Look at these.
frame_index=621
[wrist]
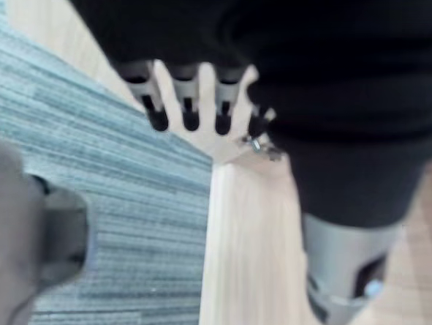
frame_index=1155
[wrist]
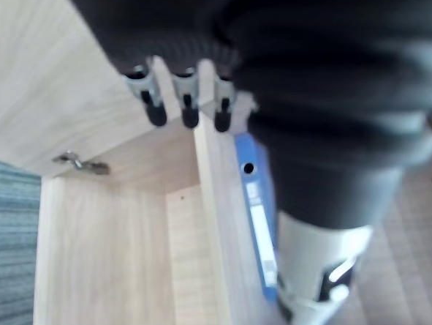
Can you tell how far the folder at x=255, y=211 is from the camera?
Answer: 39.6 cm
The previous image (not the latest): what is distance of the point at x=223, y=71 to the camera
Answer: 8.6 cm
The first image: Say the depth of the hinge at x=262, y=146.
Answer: 41.1 cm
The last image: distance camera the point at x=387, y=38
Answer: 4.0 cm
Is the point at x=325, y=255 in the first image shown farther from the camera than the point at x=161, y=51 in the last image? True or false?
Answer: False
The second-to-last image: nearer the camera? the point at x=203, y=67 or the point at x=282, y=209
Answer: The point at x=203, y=67
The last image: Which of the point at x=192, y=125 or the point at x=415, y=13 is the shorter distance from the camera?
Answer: The point at x=415, y=13
